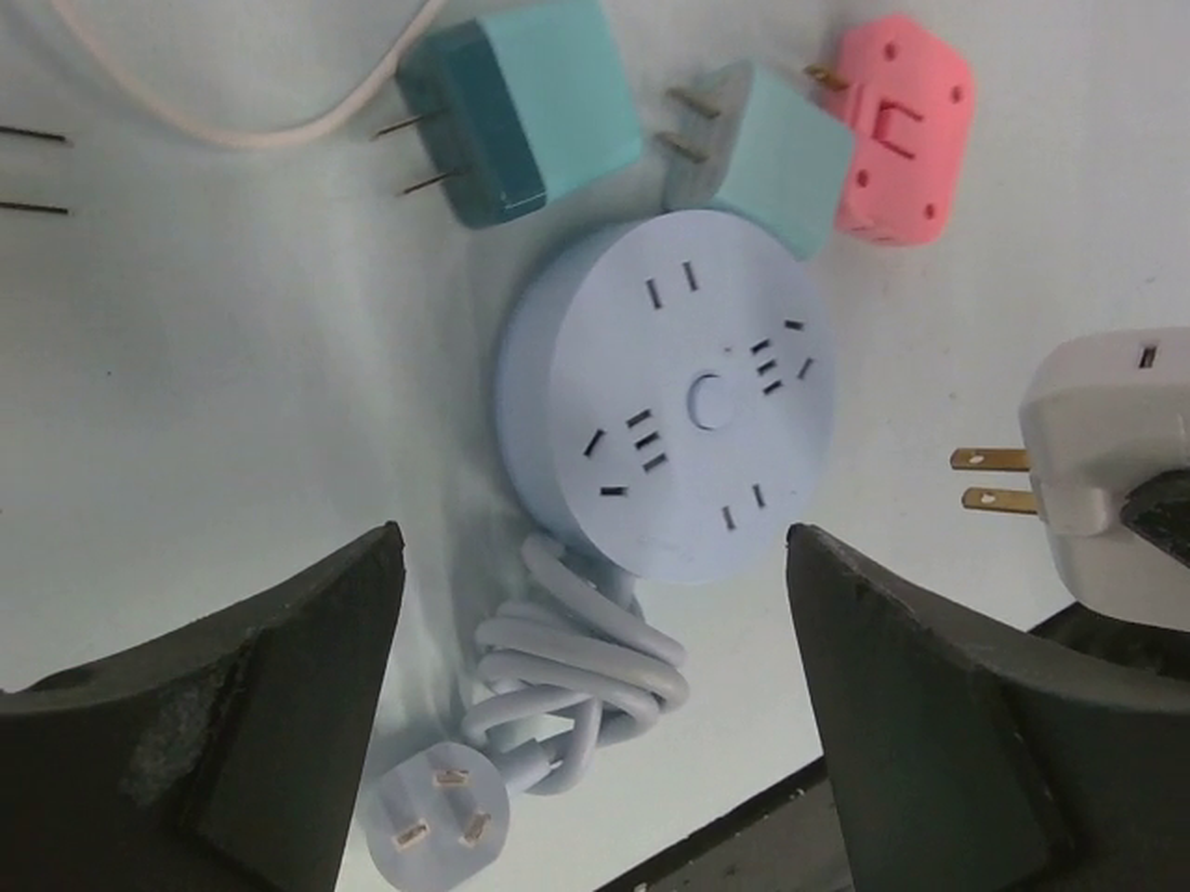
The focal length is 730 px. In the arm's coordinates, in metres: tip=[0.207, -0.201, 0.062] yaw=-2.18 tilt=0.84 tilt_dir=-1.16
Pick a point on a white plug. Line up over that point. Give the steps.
White plug: pixel (1105, 409)
Spot straight below the gripper: (486, 481)
Error right in the picture: about 0.067 m
Error up in the picture: about 0.030 m
Picture right, in the arm's axes = (cos(yaw), sin(yaw)) = (cos(-2.18), sin(-2.18)) = (-0.572, -0.820)
Picture up, in the arm's axes = (-sin(yaw), cos(yaw)) = (0.820, -0.572)
Move = error right * picture right + error up * picture up = 0.067 * (-0.572, -0.820) + 0.030 * (0.820, -0.572) = (-0.014, -0.072) m
Target = tip + move = (0.207, -0.201) + (-0.014, -0.072) = (0.193, -0.273) m
Distance to move = sqrt((-0.014)^2 + (-0.072)^2) = 0.073 m
Lined up to begin with (within 0.02 m)? 0.073 >= 0.02, so no
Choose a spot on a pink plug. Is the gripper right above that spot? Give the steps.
Pink plug: pixel (899, 84)
Spot straight below the gripper: (486, 481)
Error right in the picture: about 0.138 m
Error up in the picture: about 0.117 m
Picture right, in the arm's axes = (cos(yaw), sin(yaw)) = (cos(-2.18), sin(-2.18)) = (-0.572, -0.820)
Picture up, in the arm's axes = (-sin(yaw), cos(yaw)) = (0.820, -0.572)
Move = error right * picture right + error up * picture up = 0.138 * (-0.572, -0.820) + 0.117 * (0.820, -0.572) = (0.017, -0.180) m
Target = tip + move = (0.207, -0.201) + (0.017, -0.180) = (0.224, -0.381) m
Distance to move = sqrt(0.017^2 + (-0.180)^2) = 0.181 m
Lined up (within 0.02 m)? 0.181 >= 0.02, so no
